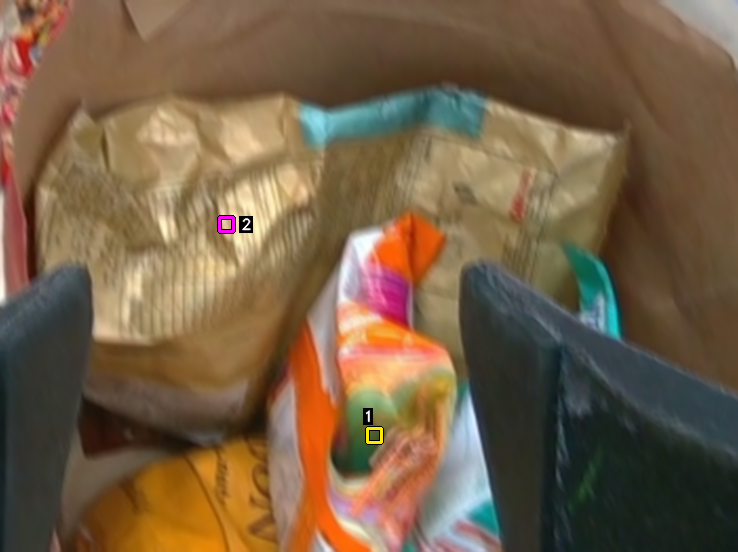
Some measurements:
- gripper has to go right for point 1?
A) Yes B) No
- A)
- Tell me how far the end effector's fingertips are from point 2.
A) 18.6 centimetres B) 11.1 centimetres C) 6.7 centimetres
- A)
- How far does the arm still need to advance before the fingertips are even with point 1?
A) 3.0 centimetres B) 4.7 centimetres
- A)
